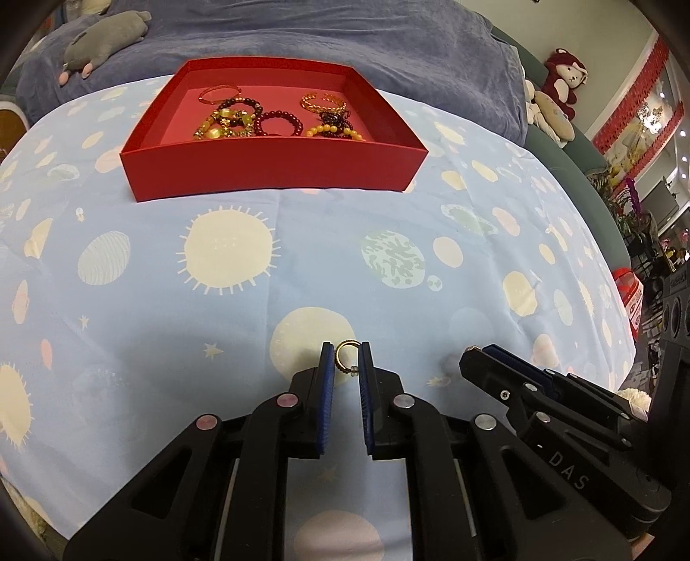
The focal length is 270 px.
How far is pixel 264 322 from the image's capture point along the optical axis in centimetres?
14.4

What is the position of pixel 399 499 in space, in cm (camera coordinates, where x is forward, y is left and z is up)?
(11.1, -3.1, -12.5)

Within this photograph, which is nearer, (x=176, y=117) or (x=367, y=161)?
(x=367, y=161)

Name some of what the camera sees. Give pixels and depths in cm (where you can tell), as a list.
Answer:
- small gold hoop earring (346,345)
- grey plush toy (103,41)
- red tray (276,172): 18.0 cm

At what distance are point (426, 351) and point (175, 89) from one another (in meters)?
0.366

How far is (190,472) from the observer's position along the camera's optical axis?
0.045 metres

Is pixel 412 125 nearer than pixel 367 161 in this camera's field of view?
No

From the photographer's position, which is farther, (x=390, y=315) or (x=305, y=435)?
(x=390, y=315)

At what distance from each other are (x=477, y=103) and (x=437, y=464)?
3.961 ft

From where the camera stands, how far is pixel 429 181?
265mm

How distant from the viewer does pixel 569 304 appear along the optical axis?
24.7 cm

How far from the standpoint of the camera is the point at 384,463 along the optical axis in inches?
4.78

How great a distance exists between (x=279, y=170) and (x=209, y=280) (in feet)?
0.309

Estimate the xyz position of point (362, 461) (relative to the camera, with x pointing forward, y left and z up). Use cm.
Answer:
(12.0, -0.9, -9.8)

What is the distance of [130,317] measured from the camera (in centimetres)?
11.8

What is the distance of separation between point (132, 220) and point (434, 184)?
0.289 meters

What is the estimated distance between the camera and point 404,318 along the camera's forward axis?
171mm

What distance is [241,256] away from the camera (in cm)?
16.0
